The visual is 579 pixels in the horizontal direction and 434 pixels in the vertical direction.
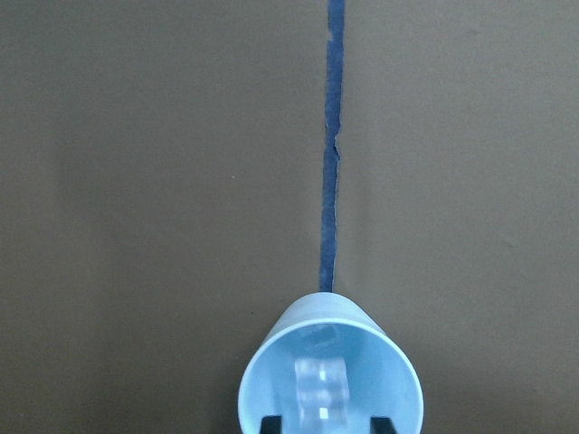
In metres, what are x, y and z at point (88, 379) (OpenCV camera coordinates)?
(-0.129, 0.104, 0.266)

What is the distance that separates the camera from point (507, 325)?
0.251 meters

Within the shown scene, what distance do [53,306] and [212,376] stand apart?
10.9 centimetres

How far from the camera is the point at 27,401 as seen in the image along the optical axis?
10.60 inches

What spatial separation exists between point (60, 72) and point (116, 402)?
20.8cm

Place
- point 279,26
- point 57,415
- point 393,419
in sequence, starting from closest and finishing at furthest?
point 393,419
point 279,26
point 57,415

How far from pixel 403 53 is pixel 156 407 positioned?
0.264m

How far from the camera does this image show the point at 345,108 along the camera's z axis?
24.5 centimetres

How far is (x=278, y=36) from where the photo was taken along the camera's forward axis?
24.4cm

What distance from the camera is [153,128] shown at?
0.251 meters

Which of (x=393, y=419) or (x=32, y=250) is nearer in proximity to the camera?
(x=393, y=419)

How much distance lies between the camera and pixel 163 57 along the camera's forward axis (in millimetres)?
248

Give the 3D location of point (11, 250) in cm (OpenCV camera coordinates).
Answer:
(-17.5, 2.2, 26.2)

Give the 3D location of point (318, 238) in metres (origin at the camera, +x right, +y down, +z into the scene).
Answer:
(0.017, 0.014, 0.252)

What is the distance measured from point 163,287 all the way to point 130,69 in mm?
133

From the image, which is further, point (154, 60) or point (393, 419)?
point (154, 60)

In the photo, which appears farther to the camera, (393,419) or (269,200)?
(269,200)

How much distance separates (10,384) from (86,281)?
87 mm

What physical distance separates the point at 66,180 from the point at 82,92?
54 millimetres

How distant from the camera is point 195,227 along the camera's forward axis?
255mm

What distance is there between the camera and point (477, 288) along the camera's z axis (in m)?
0.250

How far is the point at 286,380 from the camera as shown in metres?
0.241

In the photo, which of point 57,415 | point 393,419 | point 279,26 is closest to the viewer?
point 393,419
